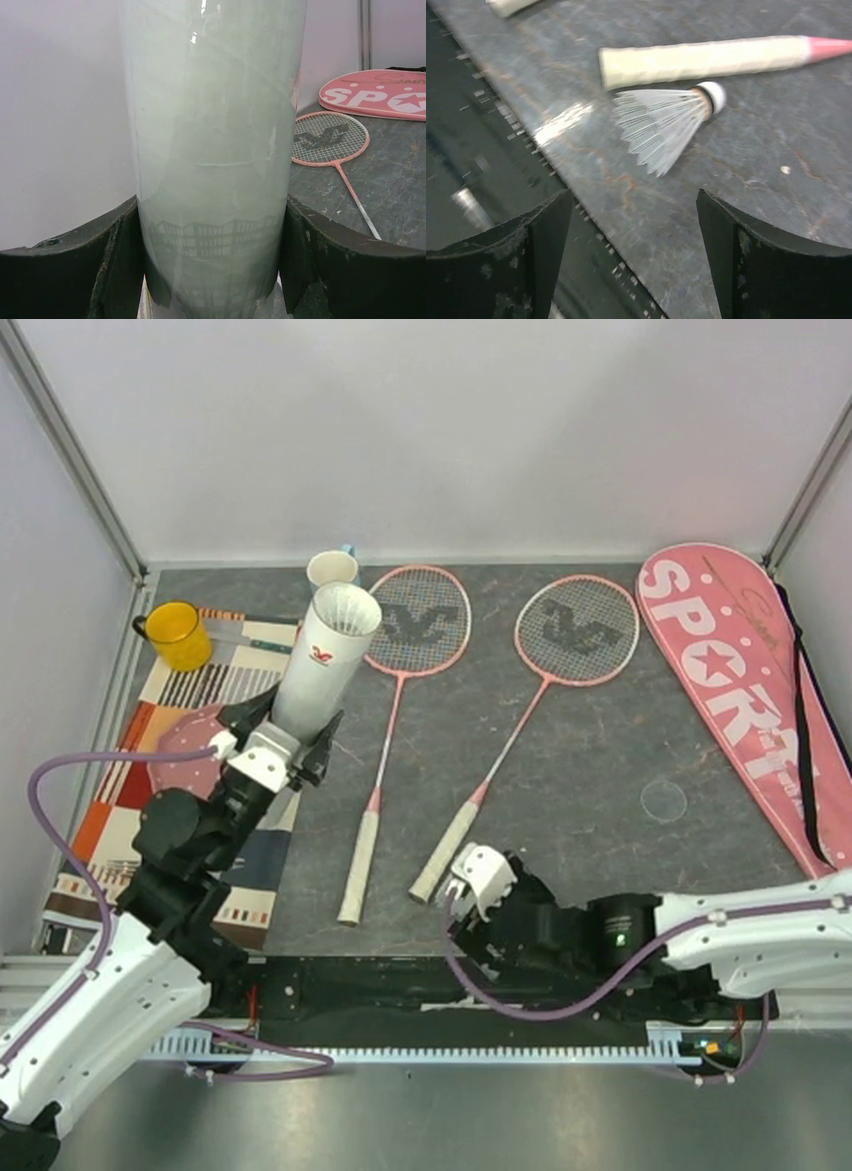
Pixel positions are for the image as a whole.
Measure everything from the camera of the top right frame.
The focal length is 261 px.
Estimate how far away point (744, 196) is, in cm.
21.2
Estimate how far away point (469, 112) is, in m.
0.200
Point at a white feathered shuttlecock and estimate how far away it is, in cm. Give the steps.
Location: (666, 122)
Opposite edges: (668, 89), (676, 160)
Size in pixels = sqrt((676 - 668)^2 + (160 - 89)^2) = 71 px
Actual size: about 5.6 cm
Distance = focal length * actual size / size in pixels = 261 * 5.6 / 71 = 20.6 cm
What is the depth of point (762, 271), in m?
0.073
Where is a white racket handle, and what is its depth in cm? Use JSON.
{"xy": [706, 58], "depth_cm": 19.2}
